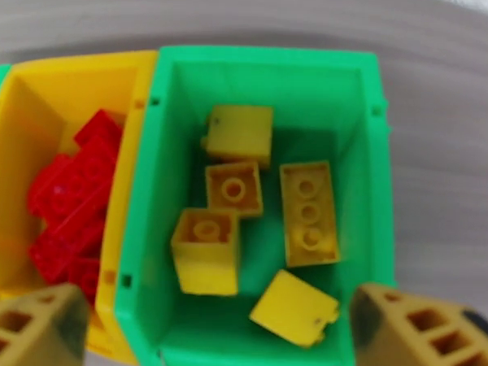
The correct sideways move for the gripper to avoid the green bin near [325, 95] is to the left.
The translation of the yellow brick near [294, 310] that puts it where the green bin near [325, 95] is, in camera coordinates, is 0.8 in to the right, 4.6 in up and 1.1 in forward.
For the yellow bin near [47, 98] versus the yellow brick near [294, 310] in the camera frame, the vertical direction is up.
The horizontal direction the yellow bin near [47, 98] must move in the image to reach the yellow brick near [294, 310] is right.
